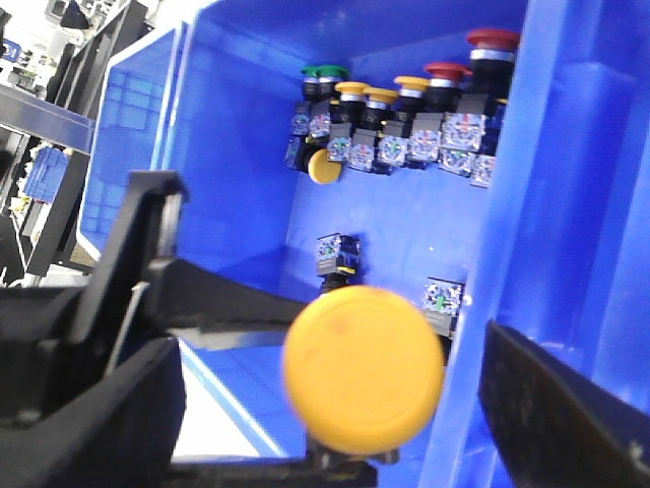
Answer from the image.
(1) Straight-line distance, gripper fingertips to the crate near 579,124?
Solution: 4.9 inches
